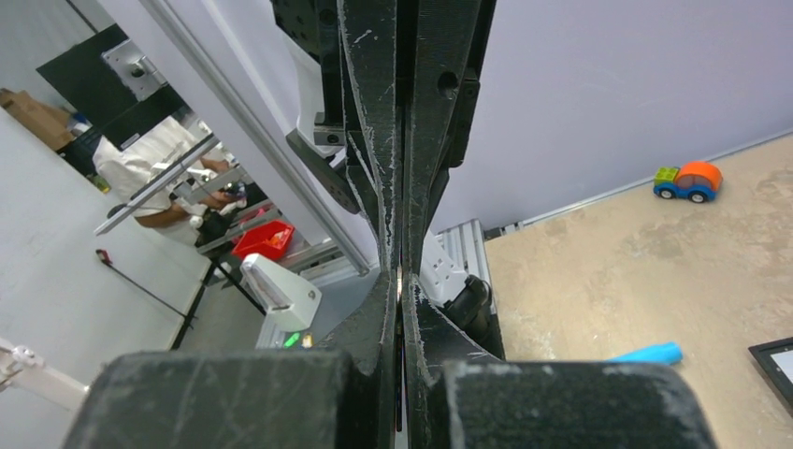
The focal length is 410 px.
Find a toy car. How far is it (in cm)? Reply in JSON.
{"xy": [689, 181], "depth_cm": 69.7}
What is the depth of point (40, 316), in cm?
204.1
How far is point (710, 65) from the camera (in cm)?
70.3
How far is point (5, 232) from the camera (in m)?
2.028
